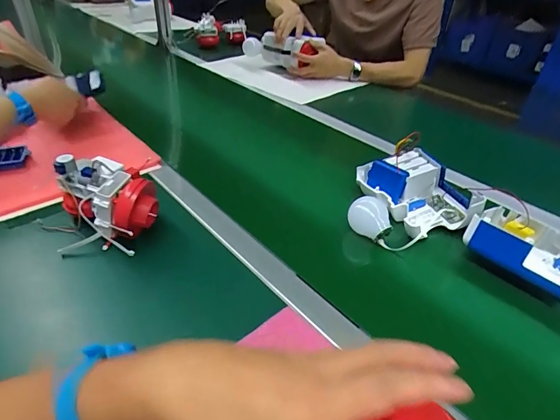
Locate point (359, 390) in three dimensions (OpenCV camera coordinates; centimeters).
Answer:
(4.1, 9.4, 19.7)

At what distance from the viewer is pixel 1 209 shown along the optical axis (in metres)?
0.599

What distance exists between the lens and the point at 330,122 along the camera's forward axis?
3.767 ft

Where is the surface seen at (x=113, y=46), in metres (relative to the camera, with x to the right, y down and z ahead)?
(-0.655, -0.641, 1.486)

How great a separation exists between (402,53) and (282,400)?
122.6 centimetres

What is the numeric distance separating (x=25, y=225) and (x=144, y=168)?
211 mm

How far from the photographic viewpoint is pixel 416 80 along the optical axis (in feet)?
3.746

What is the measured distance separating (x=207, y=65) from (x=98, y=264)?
836mm

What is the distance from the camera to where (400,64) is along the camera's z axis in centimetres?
112.3

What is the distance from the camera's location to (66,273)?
0.540 meters

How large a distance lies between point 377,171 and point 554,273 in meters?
0.285

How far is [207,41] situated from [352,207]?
857mm

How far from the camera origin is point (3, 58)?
0.929 meters

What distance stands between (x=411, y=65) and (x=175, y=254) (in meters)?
0.932

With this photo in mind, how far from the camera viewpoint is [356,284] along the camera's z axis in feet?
2.091

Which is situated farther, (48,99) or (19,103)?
(48,99)

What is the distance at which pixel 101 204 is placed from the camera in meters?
0.509

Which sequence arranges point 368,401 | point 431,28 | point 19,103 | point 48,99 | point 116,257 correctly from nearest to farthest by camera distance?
1. point 368,401
2. point 116,257
3. point 19,103
4. point 48,99
5. point 431,28

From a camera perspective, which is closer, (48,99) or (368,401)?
(368,401)

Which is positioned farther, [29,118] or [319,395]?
[29,118]

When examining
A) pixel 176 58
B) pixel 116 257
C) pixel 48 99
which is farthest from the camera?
pixel 176 58

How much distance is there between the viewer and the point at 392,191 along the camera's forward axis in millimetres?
631

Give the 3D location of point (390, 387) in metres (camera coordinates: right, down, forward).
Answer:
(0.057, 0.092, 0.197)
